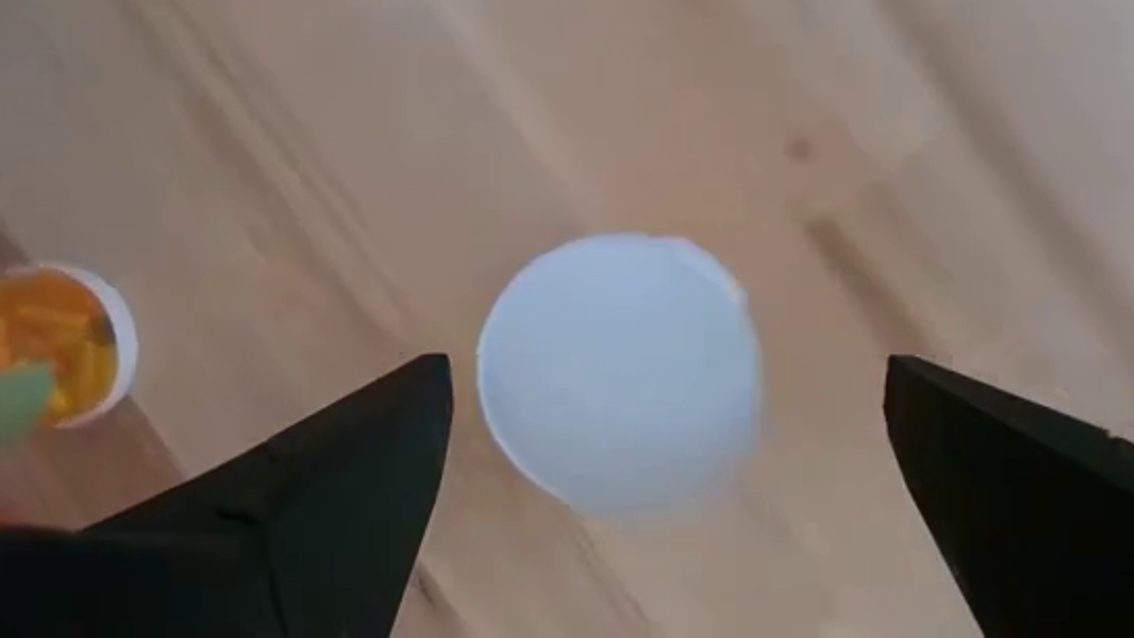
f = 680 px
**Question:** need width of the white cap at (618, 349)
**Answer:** 4.4 centimeters

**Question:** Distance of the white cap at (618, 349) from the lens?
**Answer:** Maybe 10.5 centimeters.

